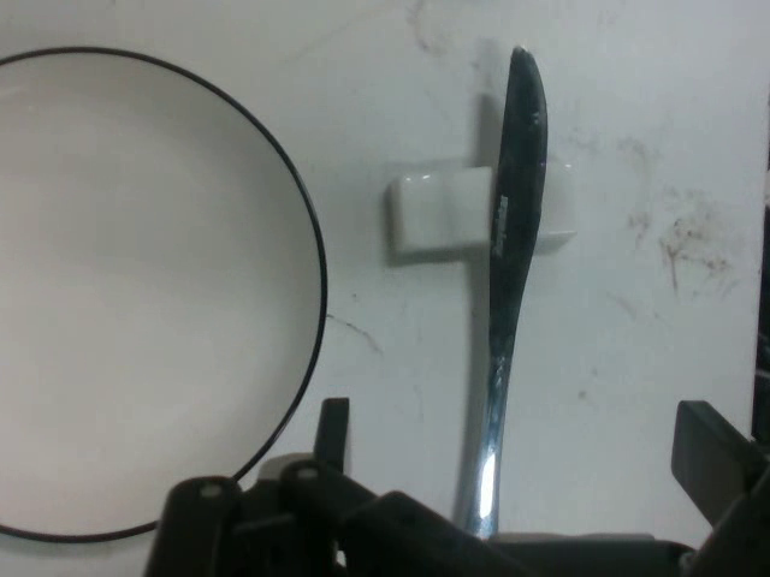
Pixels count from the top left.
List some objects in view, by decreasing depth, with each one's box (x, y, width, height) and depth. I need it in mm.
1. white plate: [0, 48, 326, 493], 289 mm
2. silver metal knife: [461, 47, 86, 490], 281 mm

